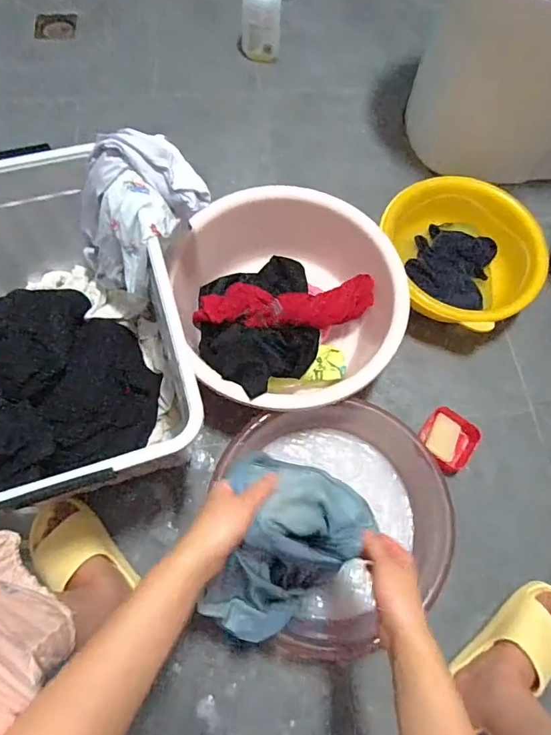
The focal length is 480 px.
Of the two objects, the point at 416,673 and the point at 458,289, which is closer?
the point at 416,673

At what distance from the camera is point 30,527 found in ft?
2.44

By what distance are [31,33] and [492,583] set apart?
149.9 cm

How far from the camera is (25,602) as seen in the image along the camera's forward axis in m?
0.45

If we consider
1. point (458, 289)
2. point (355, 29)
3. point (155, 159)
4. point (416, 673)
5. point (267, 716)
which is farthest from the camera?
point (355, 29)

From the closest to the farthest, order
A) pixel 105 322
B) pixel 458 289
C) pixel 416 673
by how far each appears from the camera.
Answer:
pixel 416 673 → pixel 105 322 → pixel 458 289

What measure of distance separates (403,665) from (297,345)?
466mm

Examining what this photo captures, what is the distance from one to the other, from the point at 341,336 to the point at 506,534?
0.44 meters

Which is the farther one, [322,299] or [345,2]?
[345,2]

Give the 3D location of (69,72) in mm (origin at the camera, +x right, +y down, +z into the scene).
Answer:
(-489, -700, 1136)

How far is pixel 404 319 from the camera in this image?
739mm

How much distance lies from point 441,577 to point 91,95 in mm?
1238

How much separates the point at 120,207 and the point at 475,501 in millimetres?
717

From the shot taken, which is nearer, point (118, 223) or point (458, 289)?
point (118, 223)

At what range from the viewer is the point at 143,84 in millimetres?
1176

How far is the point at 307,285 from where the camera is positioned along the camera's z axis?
33.39 inches

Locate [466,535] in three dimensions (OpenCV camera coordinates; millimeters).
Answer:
(318, 280, 792)

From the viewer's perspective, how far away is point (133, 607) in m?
0.40

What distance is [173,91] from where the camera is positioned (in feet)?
3.88

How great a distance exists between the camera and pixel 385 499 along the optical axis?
2.455 ft

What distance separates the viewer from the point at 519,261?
2.856 feet

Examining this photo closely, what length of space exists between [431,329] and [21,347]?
677 millimetres

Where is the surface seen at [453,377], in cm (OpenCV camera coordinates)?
(32.4, 1.8, 86.0)
